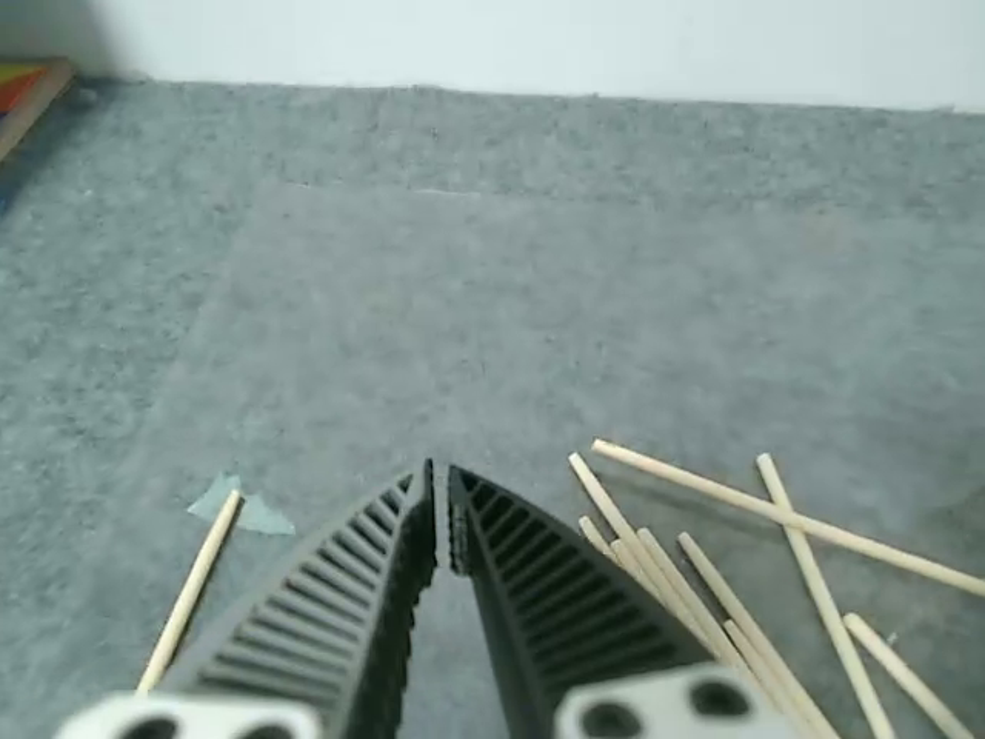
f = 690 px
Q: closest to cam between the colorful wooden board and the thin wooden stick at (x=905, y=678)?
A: The thin wooden stick is closer.
